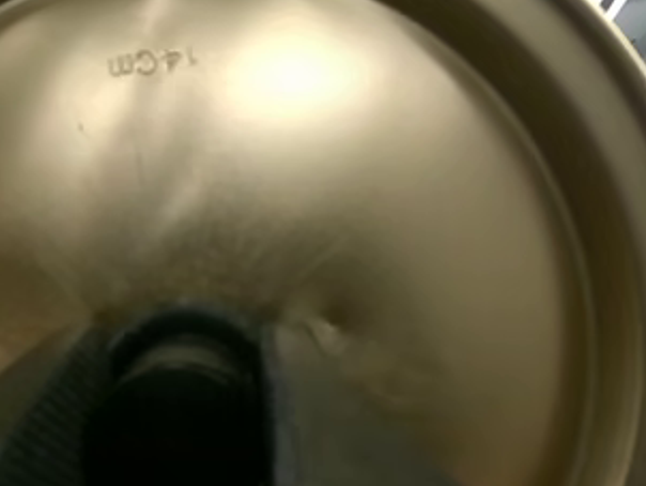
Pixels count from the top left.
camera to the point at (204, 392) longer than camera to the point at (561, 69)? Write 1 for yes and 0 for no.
0

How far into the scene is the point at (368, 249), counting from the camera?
About 14.5 cm

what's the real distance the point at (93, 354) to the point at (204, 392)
About 1.8 cm

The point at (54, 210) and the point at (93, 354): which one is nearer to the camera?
The point at (93, 354)

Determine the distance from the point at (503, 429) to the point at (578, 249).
About 3.4 cm

